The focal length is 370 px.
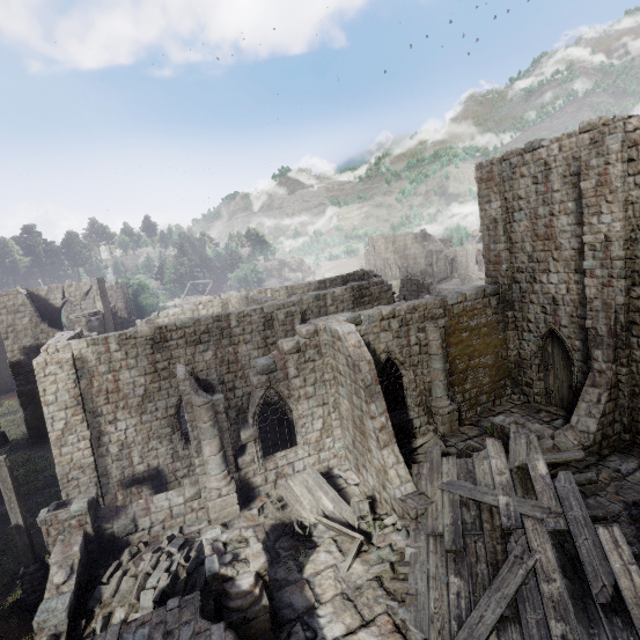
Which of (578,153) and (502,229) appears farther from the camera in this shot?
(502,229)

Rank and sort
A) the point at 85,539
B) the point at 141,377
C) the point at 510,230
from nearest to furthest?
the point at 85,539 → the point at 141,377 → the point at 510,230

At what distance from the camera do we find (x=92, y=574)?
465 inches

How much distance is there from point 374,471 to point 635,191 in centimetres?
1313

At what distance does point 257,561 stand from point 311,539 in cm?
330

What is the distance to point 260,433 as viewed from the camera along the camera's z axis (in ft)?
60.1

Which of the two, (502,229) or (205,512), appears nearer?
(205,512)

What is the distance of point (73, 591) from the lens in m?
10.4

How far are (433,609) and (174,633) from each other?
5852 millimetres

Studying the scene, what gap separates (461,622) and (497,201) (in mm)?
15970

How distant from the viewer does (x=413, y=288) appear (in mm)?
39266

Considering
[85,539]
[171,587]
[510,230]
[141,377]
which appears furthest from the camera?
[510,230]

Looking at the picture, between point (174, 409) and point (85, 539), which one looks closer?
point (85, 539)

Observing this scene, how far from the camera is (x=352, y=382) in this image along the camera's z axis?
13198 millimetres

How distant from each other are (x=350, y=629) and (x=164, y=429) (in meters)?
10.8

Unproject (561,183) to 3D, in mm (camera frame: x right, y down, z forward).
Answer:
(9710, -5500, 14789)

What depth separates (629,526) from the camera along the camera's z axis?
10.8m

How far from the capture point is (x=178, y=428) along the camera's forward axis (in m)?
16.6

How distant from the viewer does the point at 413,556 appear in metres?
10.2

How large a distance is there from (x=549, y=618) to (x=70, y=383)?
16.4 metres

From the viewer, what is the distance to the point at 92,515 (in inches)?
482

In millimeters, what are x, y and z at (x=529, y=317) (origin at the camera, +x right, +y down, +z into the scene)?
(9894, -128, 17641)

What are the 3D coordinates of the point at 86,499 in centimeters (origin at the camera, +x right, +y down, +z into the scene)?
(-755, 578, 1211)
